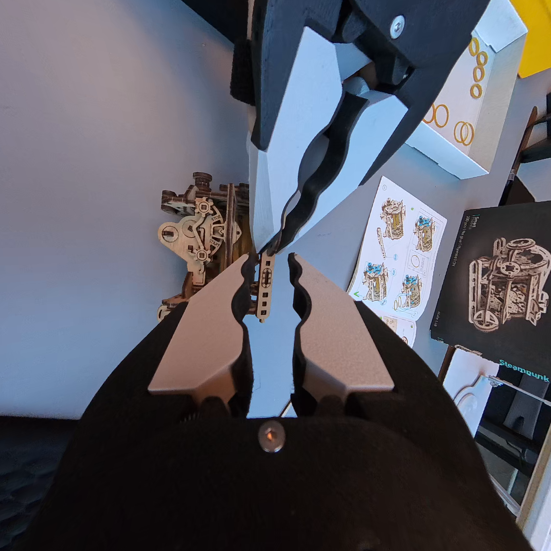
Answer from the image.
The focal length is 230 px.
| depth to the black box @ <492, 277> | 11.7 in |
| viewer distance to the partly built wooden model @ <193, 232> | 5.7 in |
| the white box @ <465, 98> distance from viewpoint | 12.3 in |
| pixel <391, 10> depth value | 3.1 in |
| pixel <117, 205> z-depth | 6.8 in |
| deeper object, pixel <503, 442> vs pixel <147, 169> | Pixel <503, 442> |
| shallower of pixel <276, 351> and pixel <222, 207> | Pixel <222, 207> |
